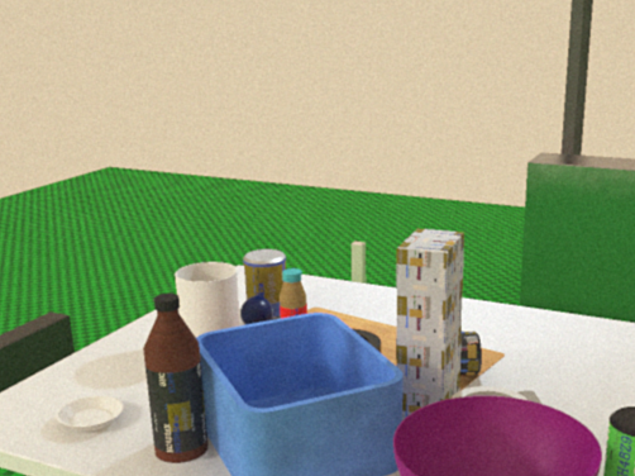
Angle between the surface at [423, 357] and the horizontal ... 90 degrees
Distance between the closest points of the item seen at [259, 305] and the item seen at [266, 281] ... 0.9 centimeters
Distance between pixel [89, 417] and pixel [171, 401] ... 20.5 centimeters
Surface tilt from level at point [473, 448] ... 59 degrees
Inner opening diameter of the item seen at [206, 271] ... 9.4 centimeters
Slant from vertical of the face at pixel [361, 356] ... 0 degrees
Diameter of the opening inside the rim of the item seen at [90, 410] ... 8.4 centimeters
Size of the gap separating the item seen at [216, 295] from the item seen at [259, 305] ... 2.6 centimeters
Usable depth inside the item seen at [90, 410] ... 1.3 centimeters
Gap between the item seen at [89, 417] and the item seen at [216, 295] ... 18.7 centimeters
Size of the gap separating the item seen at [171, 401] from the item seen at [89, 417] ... 8.2 centimeters
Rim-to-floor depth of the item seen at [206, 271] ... 12.7 centimeters
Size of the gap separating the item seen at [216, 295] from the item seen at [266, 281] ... 8.1 centimeters
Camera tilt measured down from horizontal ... 17 degrees
